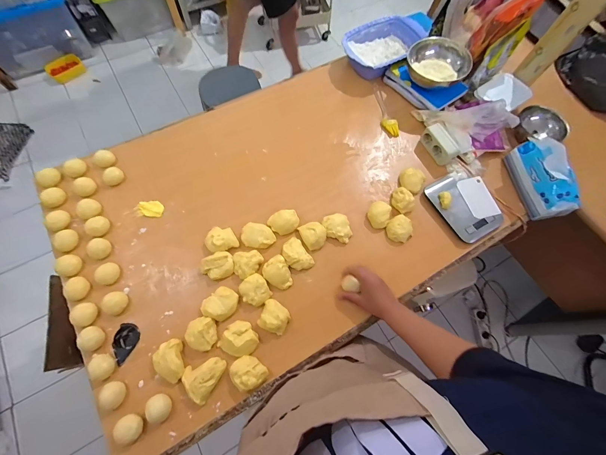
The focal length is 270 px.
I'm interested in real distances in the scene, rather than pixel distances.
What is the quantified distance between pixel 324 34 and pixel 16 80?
2069mm

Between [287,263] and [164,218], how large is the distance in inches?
12.95

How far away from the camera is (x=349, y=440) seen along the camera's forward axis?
0.224m

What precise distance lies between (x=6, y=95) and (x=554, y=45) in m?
2.740

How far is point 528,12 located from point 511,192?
50.2 centimetres

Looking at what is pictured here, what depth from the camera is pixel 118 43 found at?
6.410 ft

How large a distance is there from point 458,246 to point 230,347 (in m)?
0.575

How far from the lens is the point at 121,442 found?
48.4 cm

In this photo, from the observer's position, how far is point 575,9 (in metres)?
0.667

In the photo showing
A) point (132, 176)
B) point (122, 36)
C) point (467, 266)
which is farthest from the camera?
point (122, 36)

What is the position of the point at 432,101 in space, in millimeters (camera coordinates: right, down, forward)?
(374, -361, 787)

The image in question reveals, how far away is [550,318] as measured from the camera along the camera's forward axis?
116.4cm

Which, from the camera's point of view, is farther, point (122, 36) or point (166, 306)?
point (122, 36)

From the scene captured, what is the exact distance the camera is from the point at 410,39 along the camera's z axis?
916 millimetres

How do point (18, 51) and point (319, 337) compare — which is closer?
point (319, 337)

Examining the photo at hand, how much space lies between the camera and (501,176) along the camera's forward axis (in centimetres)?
75.2

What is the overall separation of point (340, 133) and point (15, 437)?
5.442 ft

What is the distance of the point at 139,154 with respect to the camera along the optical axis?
2.385 feet

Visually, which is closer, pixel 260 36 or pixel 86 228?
pixel 86 228

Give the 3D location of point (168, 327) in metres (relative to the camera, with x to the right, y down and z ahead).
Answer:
(-0.283, 0.211, 0.578)

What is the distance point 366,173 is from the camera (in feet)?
2.559

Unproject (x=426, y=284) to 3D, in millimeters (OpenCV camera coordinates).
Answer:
(290, 134, 643)

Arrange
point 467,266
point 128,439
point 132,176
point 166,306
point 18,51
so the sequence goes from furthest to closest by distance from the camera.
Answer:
point 18,51 > point 467,266 > point 132,176 > point 166,306 > point 128,439
